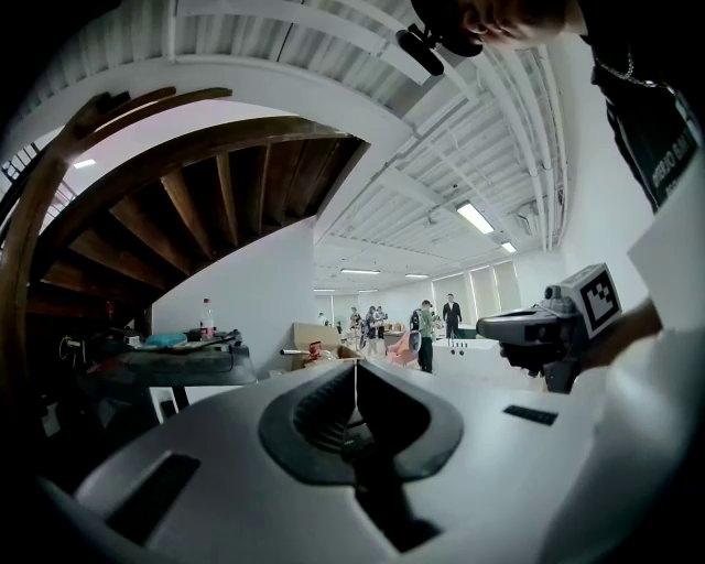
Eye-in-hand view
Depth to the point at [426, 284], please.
The point at [426, 284] sits about 6.04m away.
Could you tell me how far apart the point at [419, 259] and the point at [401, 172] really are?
Roughly 3.36m in a straight line.
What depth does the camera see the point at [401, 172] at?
It's about 1.57m away.
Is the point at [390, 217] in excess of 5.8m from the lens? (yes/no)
no
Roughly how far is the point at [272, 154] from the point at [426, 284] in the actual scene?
Estimated: 6.23m.
